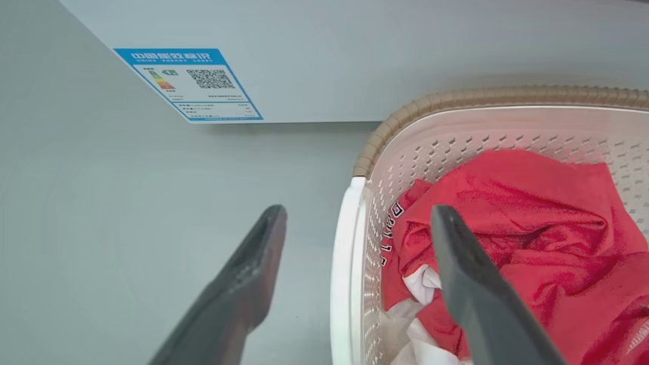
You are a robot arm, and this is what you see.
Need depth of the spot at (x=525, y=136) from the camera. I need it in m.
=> 0.258 m
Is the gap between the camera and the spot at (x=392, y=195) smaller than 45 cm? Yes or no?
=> Yes
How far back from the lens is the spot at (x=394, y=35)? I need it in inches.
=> 9.1 in
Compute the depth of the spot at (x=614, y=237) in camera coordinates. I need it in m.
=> 0.233 m
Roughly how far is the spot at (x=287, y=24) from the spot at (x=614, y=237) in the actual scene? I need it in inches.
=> 10.2 in
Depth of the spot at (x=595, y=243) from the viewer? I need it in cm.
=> 23.3 cm
